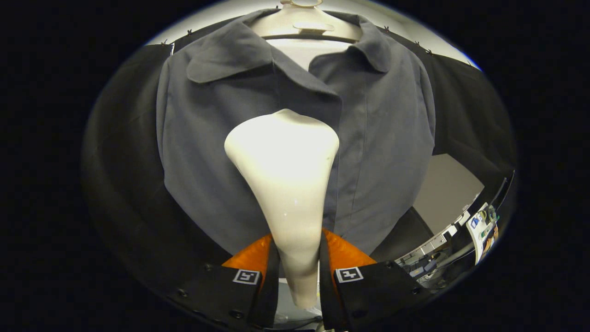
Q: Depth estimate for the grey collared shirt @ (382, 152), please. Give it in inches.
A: Roughly 7.7 in.
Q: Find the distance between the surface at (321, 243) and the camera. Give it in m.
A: About 0.116 m from the camera.
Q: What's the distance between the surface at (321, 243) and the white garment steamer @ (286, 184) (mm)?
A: roughly 67 mm
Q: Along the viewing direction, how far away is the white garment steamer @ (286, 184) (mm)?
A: It's about 108 mm away.
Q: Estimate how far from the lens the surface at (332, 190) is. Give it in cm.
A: Looks like 19.9 cm.
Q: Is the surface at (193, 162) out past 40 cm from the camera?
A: Nope.
